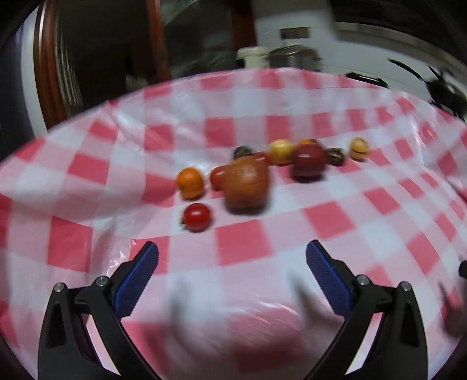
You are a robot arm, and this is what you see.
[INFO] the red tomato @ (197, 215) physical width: 0.03 metres.
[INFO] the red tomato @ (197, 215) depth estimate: 0.20 metres.
